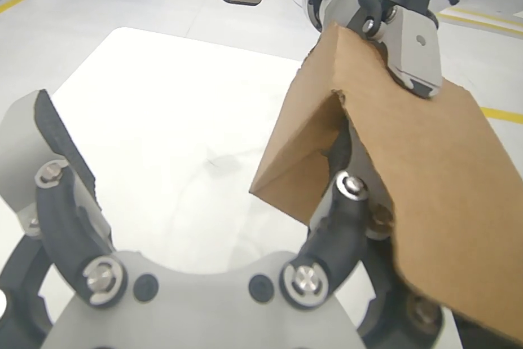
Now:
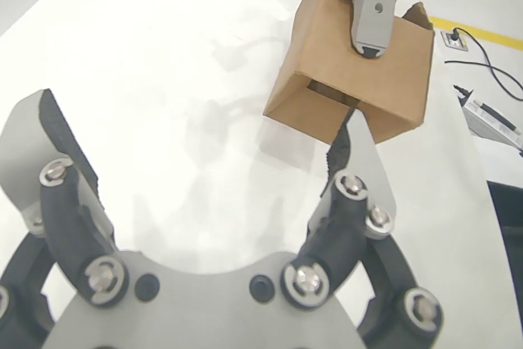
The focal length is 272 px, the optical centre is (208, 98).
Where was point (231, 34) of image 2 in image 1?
[206, 160]
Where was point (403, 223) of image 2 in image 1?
out of view
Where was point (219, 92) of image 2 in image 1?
[197, 230]
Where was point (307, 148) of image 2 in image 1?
hidden
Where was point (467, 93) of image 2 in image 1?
hidden
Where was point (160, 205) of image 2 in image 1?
out of view
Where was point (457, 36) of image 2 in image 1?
hidden
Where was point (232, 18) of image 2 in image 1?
[206, 142]
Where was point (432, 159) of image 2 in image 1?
hidden
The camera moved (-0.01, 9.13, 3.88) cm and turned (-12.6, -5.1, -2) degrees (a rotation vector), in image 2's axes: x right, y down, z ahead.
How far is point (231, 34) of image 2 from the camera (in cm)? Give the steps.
In image 1: (206, 160)
Lens distortion: small
Corrected for the turn = (206, 160) rotated by (12.6, 5.1, 2) degrees = (229, 100)
Disparity in y = 100 - 34 = 66 px
Pixels from centre = 100 - 98 = 2 px
Depth = (focal length * move down - pixels from centre * move ahead) / disparity = (272 * 9.13 - 2 * 3.88) / 66 = (2483.36 - 7.76) / 66 = 2475.6 / 66 = 37.5 cm
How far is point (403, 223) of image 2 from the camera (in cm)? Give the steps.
In image 1: out of view, so can't triangulate
Depth ≈ 24.1 cm
